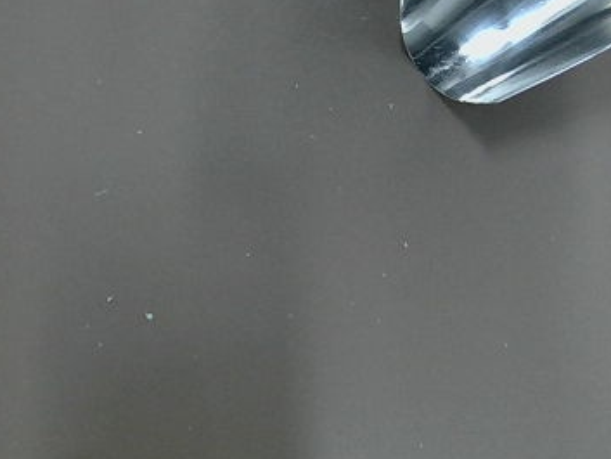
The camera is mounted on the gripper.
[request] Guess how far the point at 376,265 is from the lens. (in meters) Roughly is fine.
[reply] It's 0.35m away.
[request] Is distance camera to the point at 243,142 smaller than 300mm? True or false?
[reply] false
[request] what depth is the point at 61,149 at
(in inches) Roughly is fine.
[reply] I'd estimate 15in.
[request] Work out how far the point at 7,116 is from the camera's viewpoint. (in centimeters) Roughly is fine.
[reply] It's 37cm away.
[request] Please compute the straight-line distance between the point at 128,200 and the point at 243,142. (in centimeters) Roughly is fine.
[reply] 6cm
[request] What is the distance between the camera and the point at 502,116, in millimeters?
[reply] That's 352mm.
